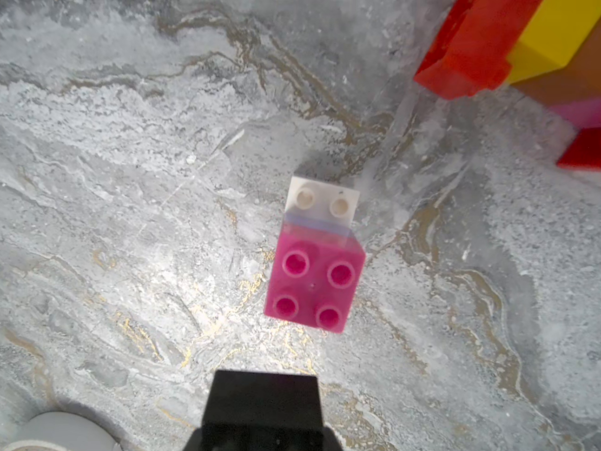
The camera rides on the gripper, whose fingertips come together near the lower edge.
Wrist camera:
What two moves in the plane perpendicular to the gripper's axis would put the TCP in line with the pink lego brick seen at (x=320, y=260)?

2 centimeters right; 4 centimeters up

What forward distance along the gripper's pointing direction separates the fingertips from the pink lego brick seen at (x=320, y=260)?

4 centimeters

